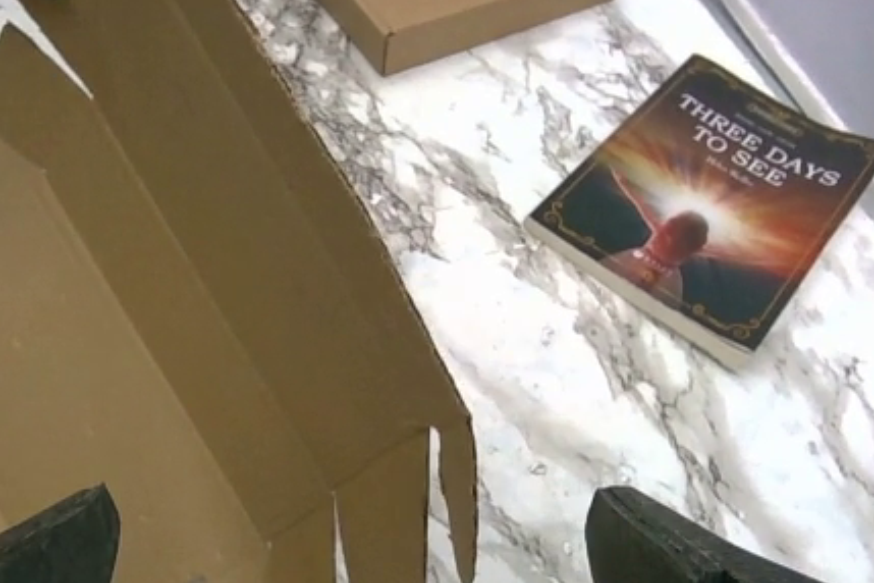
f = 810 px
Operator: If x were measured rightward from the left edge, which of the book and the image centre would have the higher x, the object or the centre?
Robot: the object
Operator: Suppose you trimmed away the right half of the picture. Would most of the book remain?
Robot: no
